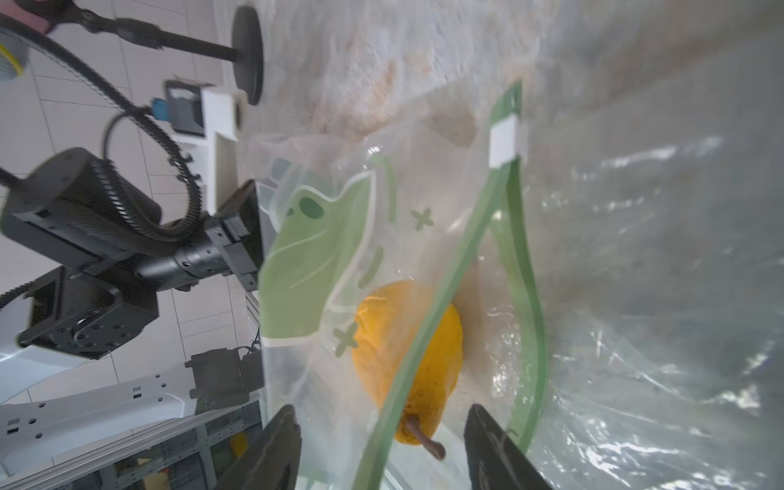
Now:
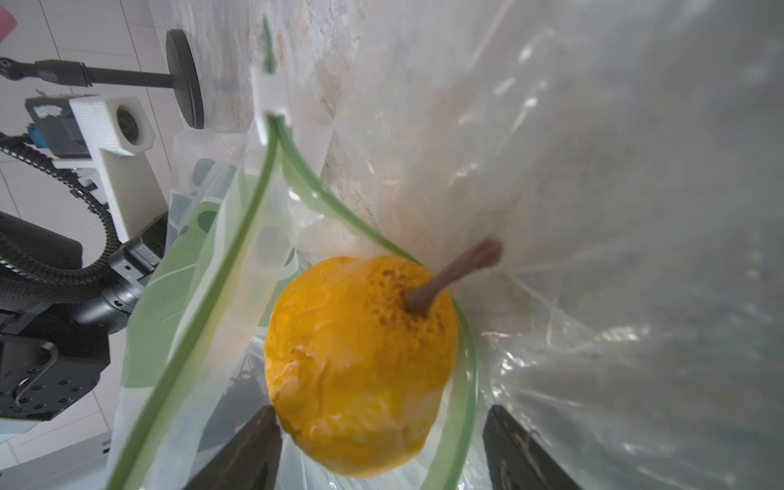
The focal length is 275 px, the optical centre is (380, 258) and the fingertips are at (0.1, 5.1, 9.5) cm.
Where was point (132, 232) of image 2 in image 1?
[218, 205]
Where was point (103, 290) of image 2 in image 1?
[177, 250]
